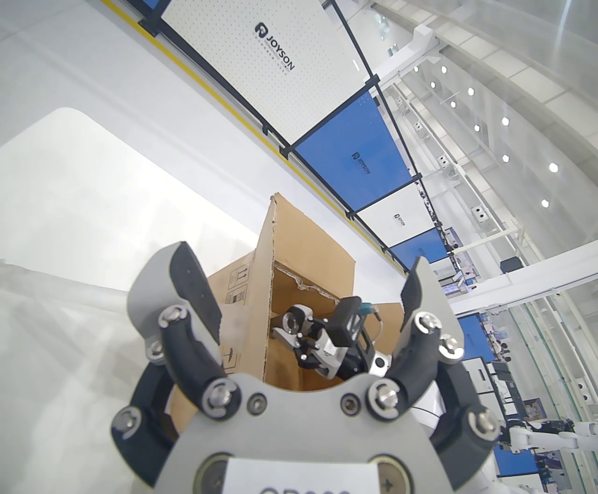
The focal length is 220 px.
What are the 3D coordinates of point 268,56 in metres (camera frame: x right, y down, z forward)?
(-0.288, -1.522, 1.720)

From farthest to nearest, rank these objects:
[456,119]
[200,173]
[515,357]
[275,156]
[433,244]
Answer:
[456,119], [515,357], [433,244], [275,156], [200,173]

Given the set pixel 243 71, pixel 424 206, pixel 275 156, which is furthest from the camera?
pixel 424 206

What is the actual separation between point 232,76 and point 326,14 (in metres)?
0.86

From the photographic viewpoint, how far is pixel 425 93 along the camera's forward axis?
7821mm

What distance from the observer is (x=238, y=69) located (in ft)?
5.81

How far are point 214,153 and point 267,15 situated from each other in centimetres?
105.7

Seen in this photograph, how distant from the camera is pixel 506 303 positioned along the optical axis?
520.1 centimetres

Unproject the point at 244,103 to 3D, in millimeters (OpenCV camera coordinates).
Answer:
(-552, -1325, 2010)

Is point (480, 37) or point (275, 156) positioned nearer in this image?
point (275, 156)

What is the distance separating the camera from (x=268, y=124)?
7.171 ft

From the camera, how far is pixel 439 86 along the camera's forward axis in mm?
7635

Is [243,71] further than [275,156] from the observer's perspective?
No

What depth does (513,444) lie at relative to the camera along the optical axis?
1.33 meters

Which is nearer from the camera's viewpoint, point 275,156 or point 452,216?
point 275,156

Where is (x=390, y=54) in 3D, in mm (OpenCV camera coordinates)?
(2695, -6057, 6665)

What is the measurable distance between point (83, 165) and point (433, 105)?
10185 millimetres

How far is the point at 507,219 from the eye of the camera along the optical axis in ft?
20.97

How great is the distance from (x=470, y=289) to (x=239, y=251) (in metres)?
7.17

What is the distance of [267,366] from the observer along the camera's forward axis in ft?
1.53

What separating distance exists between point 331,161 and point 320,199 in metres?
0.47

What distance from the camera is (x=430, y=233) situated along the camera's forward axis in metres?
3.89

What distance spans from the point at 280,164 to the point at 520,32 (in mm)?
8093
